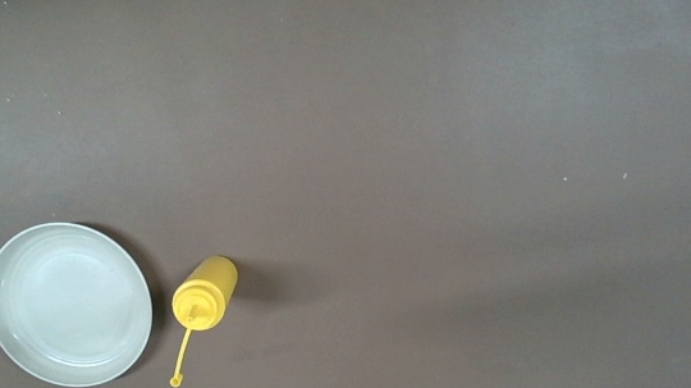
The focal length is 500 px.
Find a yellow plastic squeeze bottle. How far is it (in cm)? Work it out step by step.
Pixel: (201, 301)
Opposite edges: (172, 305), (209, 328)
Size in pixels = sqrt((209 - 172)**2 + (328 - 305)**2) = 44 px
True size ~ 3.9 cm
Depth = focal length * true size / size in pixels = 500 * 3.9 / 44 = 44.3 cm
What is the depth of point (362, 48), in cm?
52.5
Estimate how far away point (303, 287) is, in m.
0.581
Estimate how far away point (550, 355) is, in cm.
59.1
